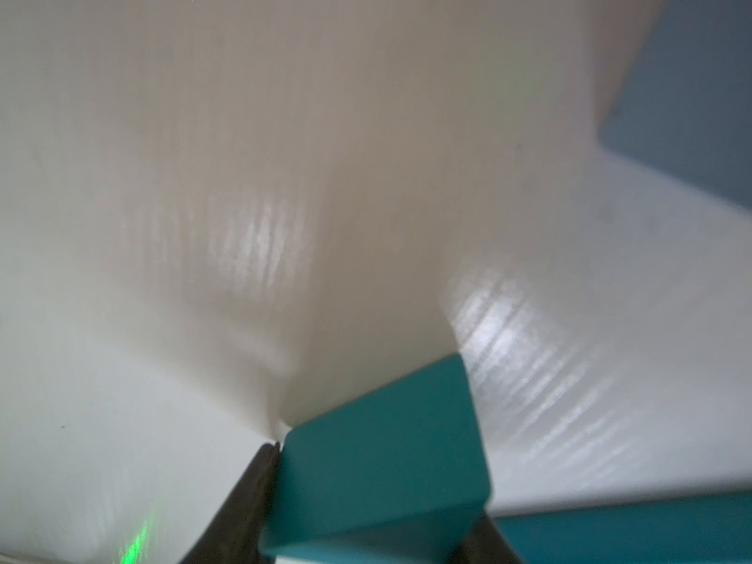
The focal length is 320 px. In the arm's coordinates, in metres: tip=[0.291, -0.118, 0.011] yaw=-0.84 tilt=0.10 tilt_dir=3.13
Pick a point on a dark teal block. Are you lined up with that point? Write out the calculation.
Dark teal block: pixel (708, 537)
Where the gripper would land: (353, 447)
Gap right in the picture ≈ 0.089 m
Gap up in the picture ≈ 0.001 m
Picture right, in the arm's axes = (cos(yaw), sin(yaw)) = (cos(-0.84), sin(-0.84)) = (0.667, -0.745)
Picture up, in the arm's axes = (-sin(yaw), cos(yaw)) = (0.745, 0.667)
Move = gap right · picture right + gap up · picture up = 0.089 · (0.667, -0.745) + 0.001 · (0.745, 0.667) = (0.060, -0.066) m
Goal = tip + move = (0.291, -0.118) + (0.060, -0.066) = (0.351, -0.184) m
Distance to move = √(0.060² + (-0.066)²) = 0.089 m
Lined up (within 0.02 m)? 0.089 ≥ 0.02, so no
